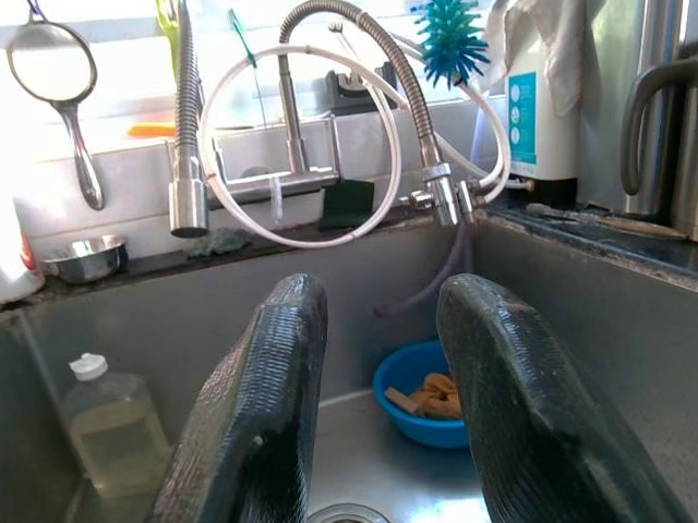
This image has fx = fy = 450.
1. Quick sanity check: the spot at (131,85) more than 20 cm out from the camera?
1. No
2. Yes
2
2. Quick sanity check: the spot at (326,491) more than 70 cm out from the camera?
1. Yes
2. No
2
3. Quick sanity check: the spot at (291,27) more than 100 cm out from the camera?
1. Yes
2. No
2
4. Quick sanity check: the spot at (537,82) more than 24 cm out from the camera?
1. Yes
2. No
1
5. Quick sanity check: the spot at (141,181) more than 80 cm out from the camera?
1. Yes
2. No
2
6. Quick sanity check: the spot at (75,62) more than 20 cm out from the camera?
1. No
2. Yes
2
